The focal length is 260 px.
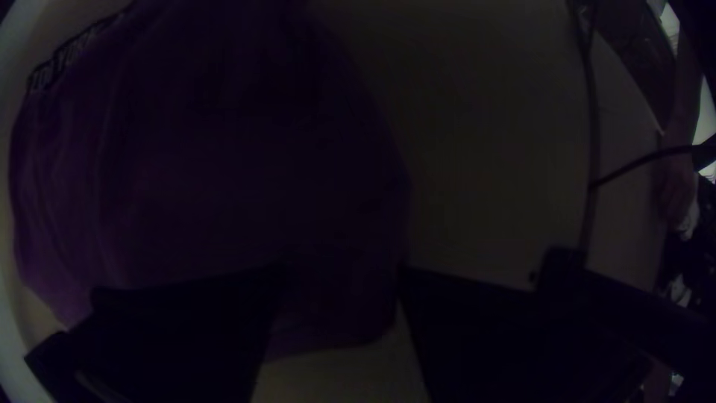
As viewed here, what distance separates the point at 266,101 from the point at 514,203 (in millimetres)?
132

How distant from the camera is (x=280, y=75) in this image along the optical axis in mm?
90

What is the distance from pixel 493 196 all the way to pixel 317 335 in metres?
0.109

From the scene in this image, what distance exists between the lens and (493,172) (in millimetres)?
114

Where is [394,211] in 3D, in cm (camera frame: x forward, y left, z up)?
(10.0, -2.1, -0.2)

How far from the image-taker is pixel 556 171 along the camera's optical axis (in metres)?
0.115

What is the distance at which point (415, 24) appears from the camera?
4.12 inches

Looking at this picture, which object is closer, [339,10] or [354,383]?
[339,10]

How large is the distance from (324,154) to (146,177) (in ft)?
0.264

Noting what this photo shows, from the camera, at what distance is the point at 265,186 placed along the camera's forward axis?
95 mm

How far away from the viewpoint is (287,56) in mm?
90

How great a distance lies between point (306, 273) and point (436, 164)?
0.248 feet

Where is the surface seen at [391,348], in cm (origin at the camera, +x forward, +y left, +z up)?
(12.1, -2.7, -7.6)

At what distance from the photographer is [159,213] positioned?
0.092 m

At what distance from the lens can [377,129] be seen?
9.7 centimetres

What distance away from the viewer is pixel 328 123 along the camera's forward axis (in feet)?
0.308

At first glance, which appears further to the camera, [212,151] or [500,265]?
[500,265]

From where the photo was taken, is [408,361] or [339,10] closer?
[339,10]

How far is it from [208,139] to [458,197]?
11.4 centimetres

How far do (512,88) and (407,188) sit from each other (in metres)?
0.089

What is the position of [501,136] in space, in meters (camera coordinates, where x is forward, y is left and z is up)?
(0.112, -0.085, 0.037)
